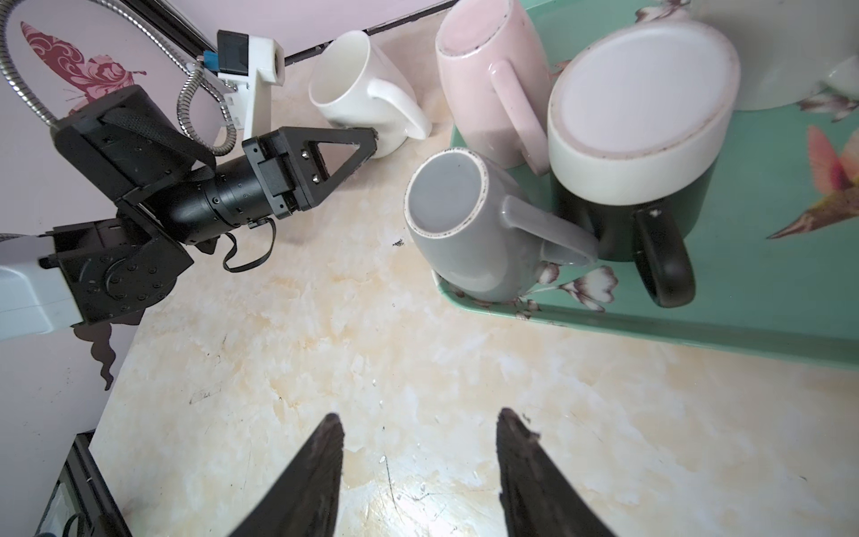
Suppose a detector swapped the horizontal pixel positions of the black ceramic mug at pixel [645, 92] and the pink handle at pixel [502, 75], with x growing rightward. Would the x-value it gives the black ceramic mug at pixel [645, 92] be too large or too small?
too small
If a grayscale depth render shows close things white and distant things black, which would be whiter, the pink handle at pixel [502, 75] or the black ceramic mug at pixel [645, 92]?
the black ceramic mug
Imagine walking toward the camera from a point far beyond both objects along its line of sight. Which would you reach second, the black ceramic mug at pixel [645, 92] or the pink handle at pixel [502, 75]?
the black ceramic mug
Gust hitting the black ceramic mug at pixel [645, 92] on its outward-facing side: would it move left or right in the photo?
left
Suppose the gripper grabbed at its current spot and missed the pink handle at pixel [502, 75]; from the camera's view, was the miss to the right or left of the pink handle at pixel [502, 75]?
left
